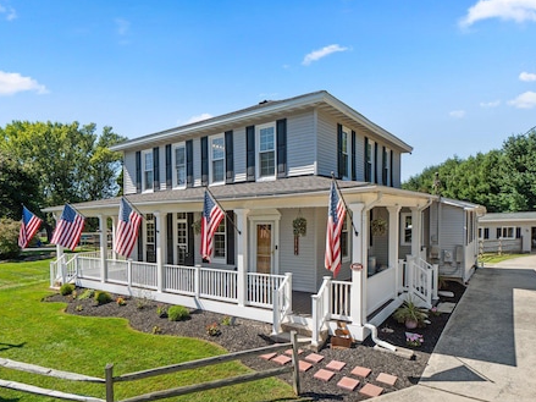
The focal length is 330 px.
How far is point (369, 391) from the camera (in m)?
5.428
